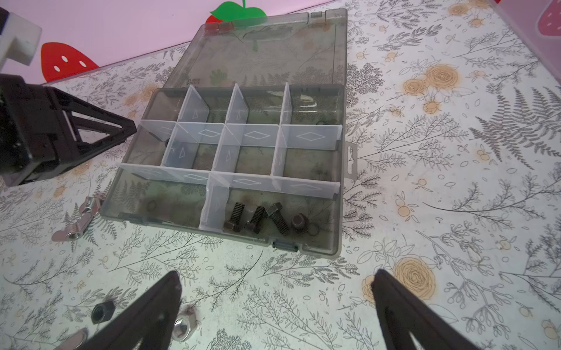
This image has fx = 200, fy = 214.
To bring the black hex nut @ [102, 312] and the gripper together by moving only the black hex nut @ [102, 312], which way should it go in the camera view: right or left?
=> Right.
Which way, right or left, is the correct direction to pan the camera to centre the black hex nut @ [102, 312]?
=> Left.
